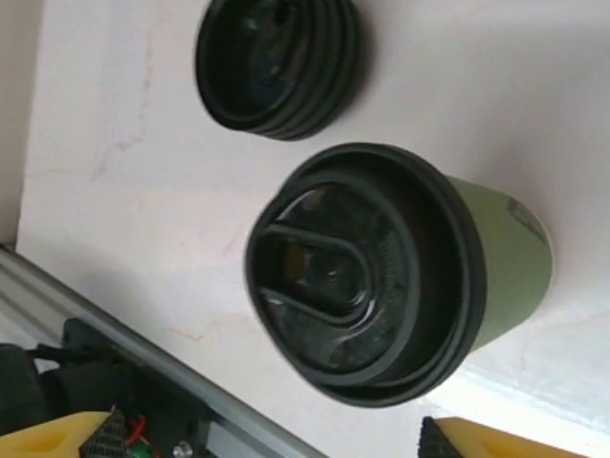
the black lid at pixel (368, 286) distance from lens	7 inches
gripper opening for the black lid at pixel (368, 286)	3 inches
